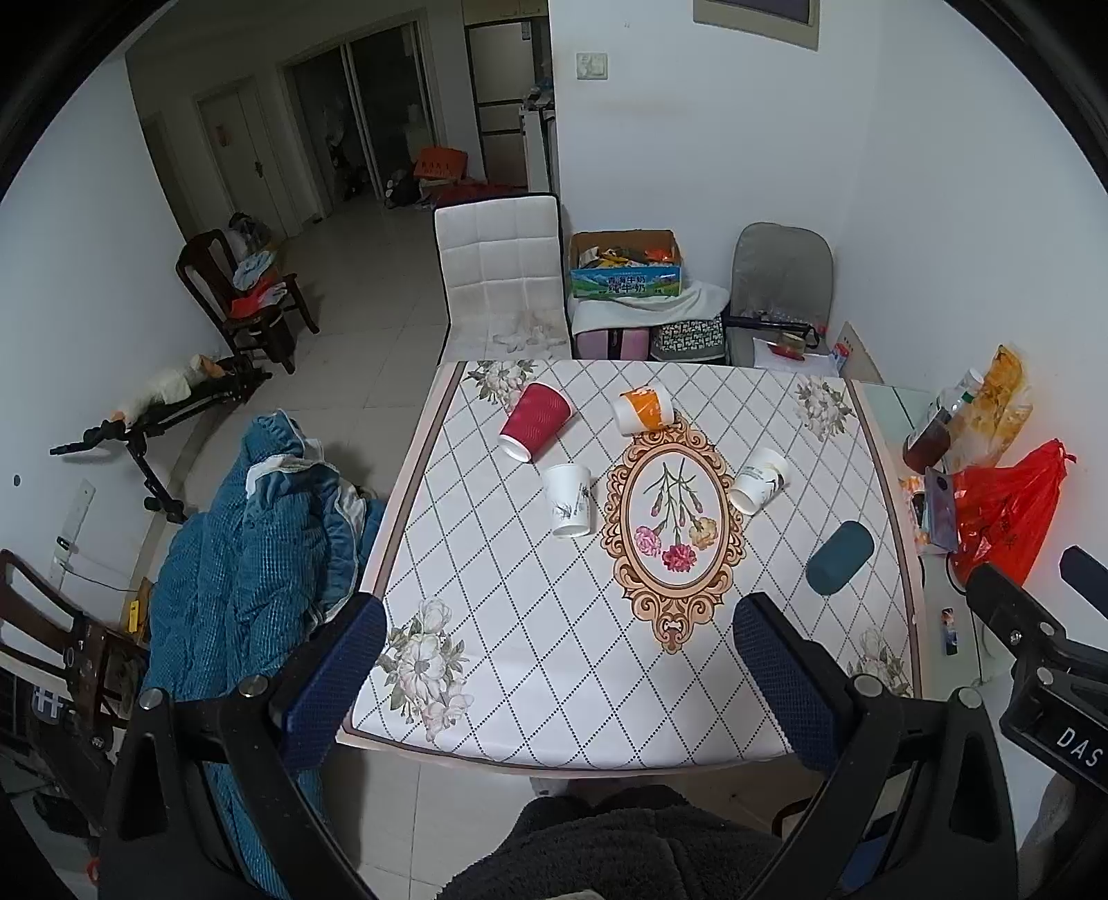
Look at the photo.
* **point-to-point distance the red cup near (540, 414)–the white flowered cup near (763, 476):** 352 millimetres
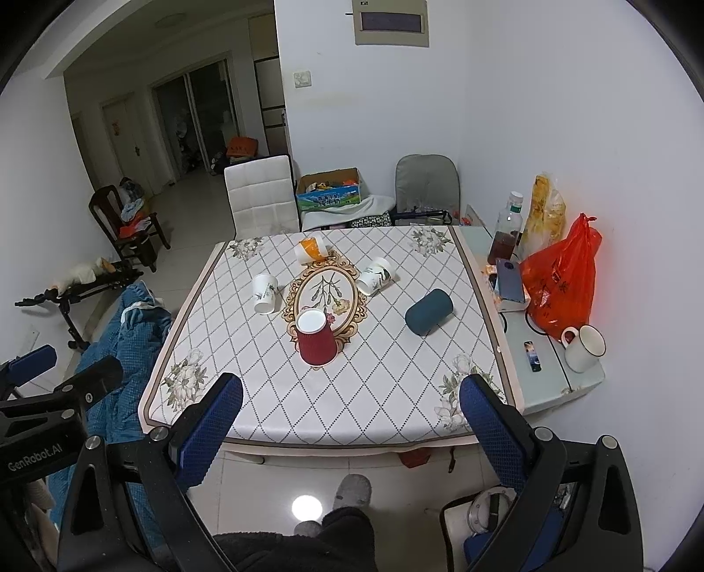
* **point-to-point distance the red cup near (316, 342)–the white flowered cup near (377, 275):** 282 millimetres
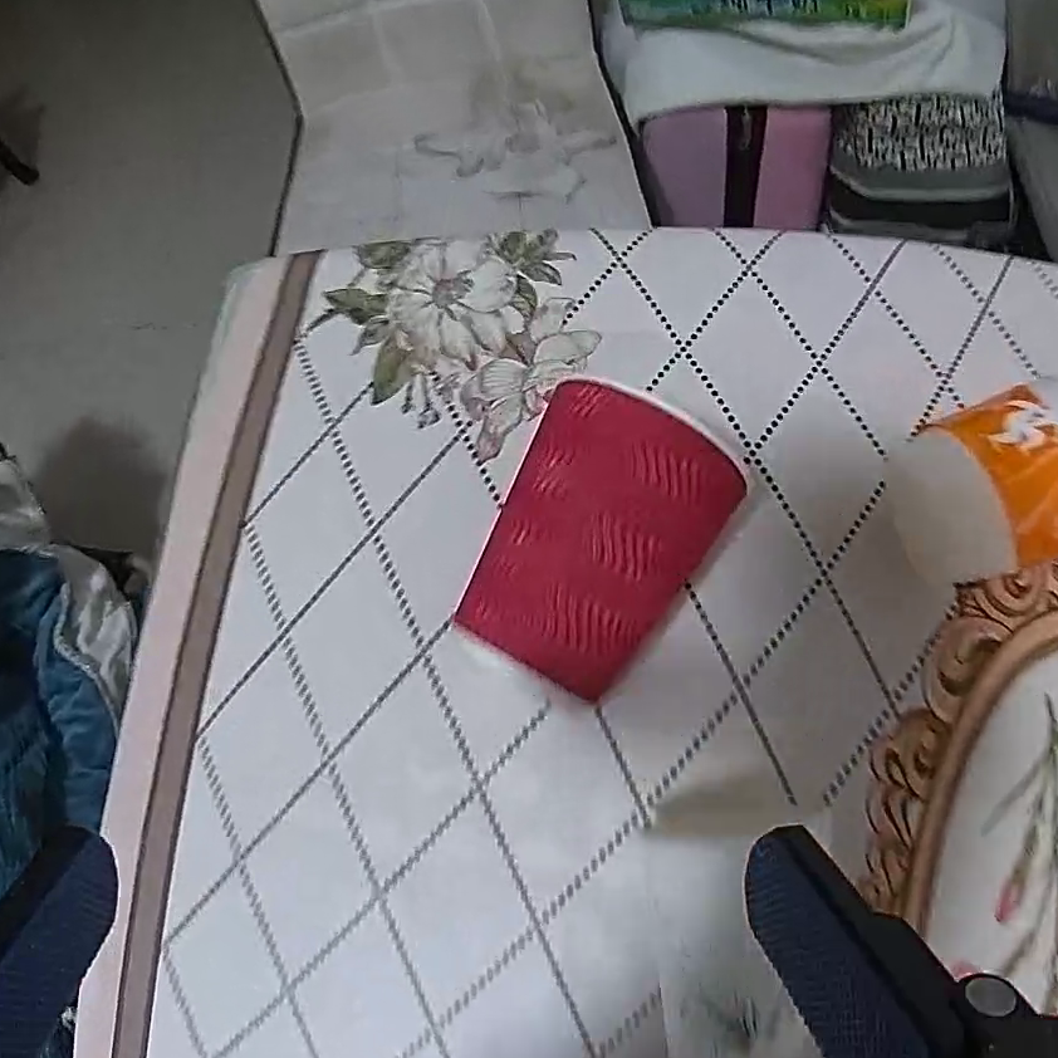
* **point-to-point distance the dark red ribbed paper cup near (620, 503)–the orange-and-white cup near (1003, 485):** 149 millimetres
